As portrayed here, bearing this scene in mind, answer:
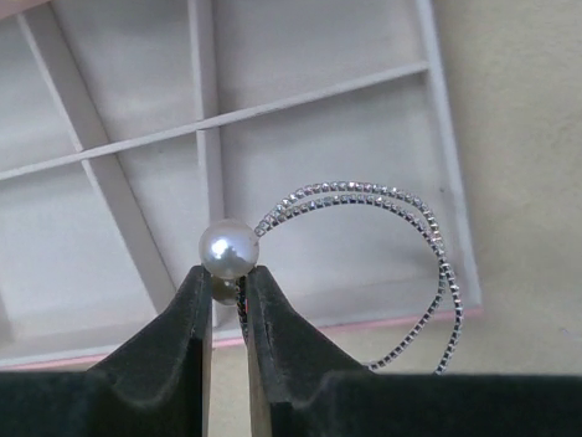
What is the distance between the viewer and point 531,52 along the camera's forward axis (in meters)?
0.203

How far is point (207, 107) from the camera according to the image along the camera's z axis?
7.80 inches

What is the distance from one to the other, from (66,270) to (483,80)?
0.643 ft

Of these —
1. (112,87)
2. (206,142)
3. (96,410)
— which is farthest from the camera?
(112,87)

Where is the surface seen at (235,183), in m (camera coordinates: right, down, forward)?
(-0.023, -0.015, 0.221)

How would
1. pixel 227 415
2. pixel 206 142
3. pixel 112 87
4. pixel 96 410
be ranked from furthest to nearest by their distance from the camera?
1. pixel 227 415
2. pixel 112 87
3. pixel 206 142
4. pixel 96 410

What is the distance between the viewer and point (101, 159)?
0.698ft

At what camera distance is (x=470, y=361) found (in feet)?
0.744

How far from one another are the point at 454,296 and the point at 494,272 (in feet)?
0.133

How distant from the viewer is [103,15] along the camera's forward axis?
21.4 centimetres

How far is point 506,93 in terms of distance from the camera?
0.677ft

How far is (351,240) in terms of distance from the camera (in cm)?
21.9

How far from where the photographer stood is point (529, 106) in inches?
8.12

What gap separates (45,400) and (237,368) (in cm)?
21.9

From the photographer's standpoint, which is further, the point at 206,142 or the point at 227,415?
the point at 227,415

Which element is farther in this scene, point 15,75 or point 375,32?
point 15,75

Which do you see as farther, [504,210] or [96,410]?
[504,210]

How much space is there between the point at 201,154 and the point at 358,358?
0.110 metres

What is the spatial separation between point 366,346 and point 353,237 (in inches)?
1.93

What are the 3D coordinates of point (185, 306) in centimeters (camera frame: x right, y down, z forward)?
(-2.2, 1.8, 10.8)

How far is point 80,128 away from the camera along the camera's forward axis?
20.7 centimetres

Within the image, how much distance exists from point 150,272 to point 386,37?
13.1 centimetres

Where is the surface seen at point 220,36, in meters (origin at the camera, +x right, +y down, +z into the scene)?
(-0.028, -0.071, 0.209)
